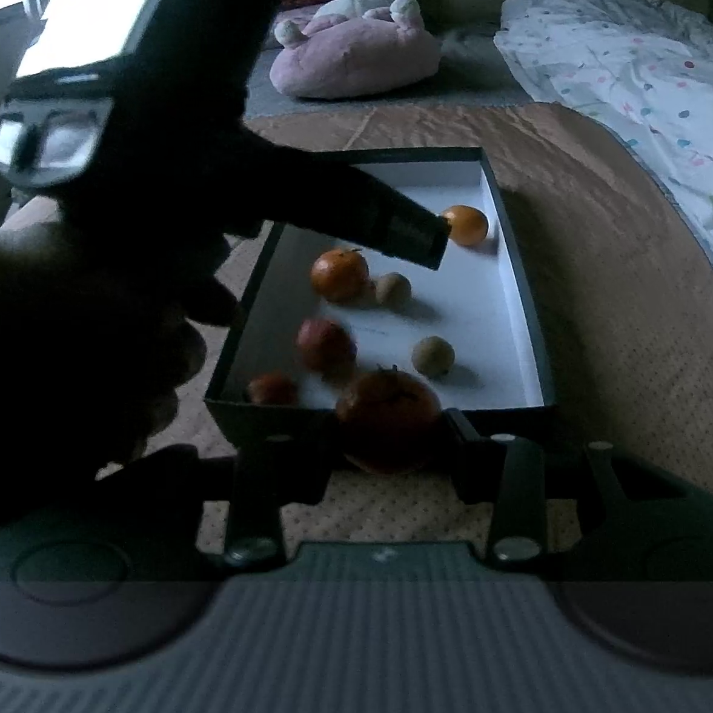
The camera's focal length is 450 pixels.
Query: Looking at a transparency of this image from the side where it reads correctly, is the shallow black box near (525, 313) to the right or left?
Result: right
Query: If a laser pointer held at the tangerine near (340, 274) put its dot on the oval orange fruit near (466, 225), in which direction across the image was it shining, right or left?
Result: right
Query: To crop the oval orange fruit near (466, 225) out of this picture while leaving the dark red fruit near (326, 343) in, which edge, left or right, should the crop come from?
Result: right
